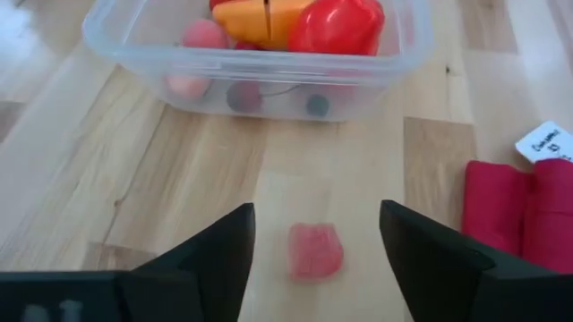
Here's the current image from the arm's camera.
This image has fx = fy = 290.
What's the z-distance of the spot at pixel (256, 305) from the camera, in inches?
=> approx. 5.7 inches
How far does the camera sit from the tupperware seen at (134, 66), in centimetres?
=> approx. 14.0 centimetres
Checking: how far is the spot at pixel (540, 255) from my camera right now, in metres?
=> approx. 0.141 metres
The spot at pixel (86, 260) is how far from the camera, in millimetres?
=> approx. 156 millimetres
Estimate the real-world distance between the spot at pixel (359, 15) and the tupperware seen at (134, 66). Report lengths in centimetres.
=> approx. 12.1 centimetres
